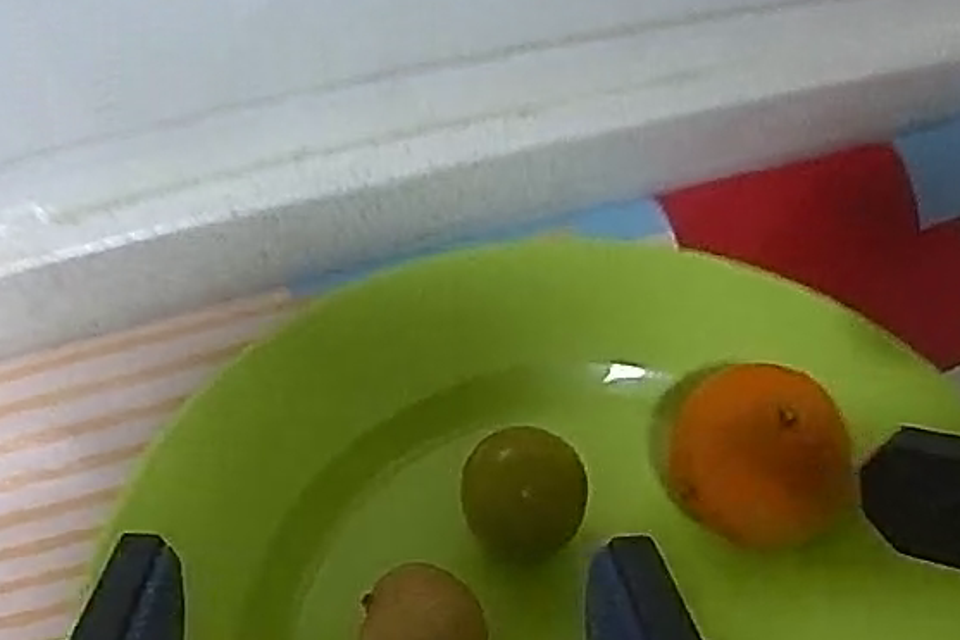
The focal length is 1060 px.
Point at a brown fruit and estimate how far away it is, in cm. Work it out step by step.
Location: (424, 633)
Endpoints: (357, 634), (488, 634)
Apparent size = 488 - 357 = 131 px
Real size ≈ 2.5 cm
Distance = focal length · real size / apparent size = 1060 · 2.5 / 131 = 20.2 cm
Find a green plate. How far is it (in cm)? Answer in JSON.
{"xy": [223, 502], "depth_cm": 22.4}
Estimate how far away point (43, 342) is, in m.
0.26
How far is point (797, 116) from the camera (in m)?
0.29
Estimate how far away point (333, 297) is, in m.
0.26
